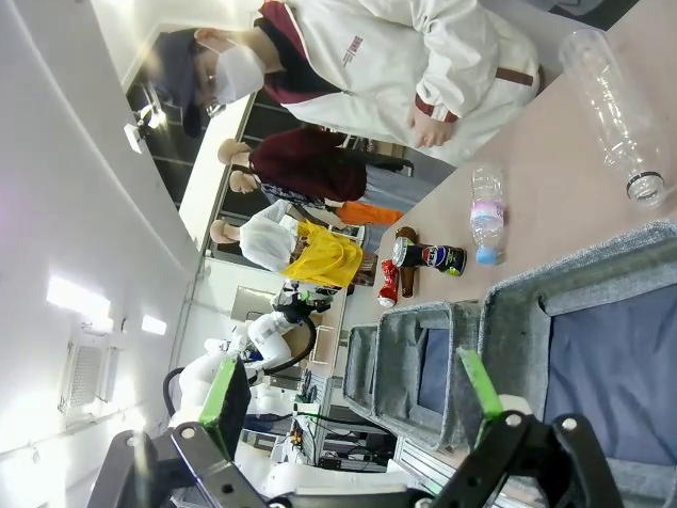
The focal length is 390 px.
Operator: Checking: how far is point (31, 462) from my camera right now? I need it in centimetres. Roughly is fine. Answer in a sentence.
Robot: Point (31, 462) sits 157 cm from the camera.
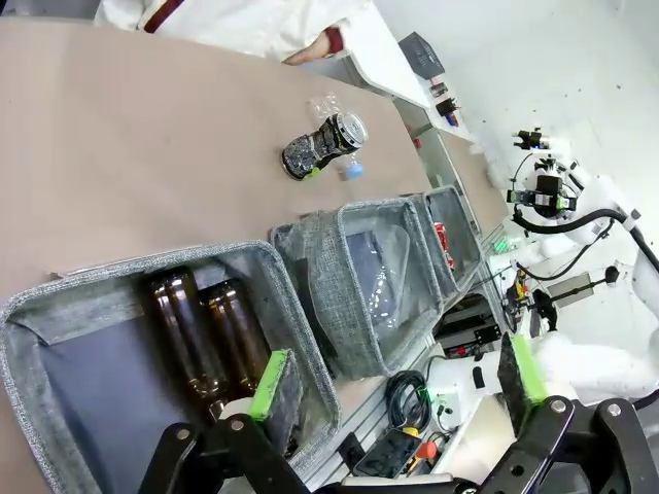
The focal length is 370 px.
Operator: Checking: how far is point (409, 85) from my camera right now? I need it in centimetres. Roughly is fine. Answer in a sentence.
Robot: Point (409, 85) sits 131 cm from the camera.
